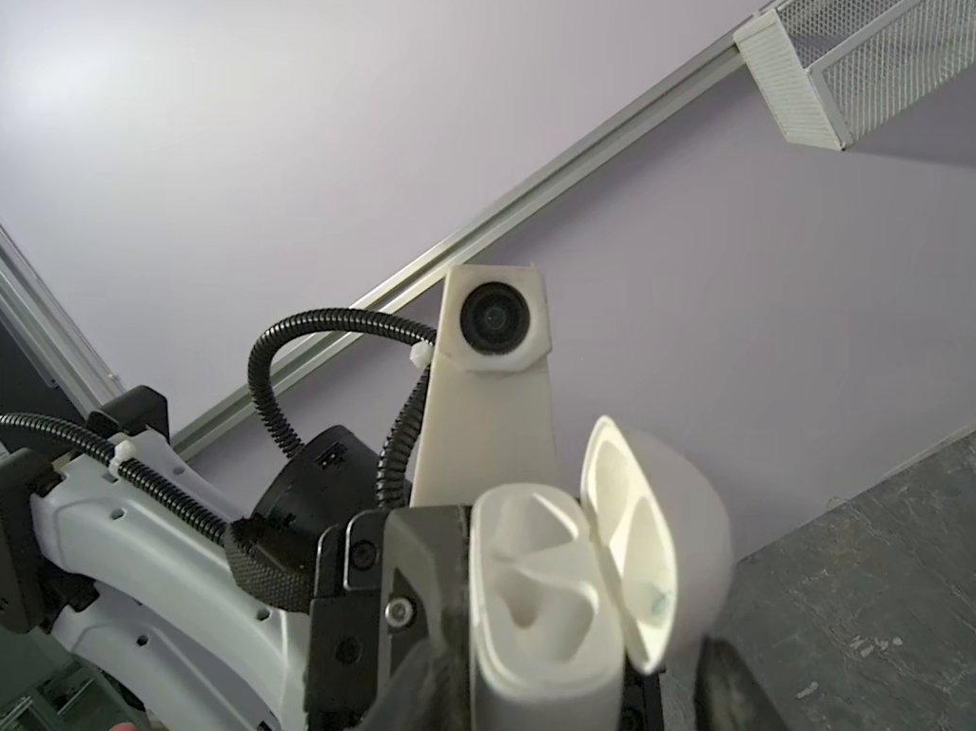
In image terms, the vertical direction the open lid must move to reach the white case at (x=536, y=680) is down.
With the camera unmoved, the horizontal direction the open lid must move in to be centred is left.
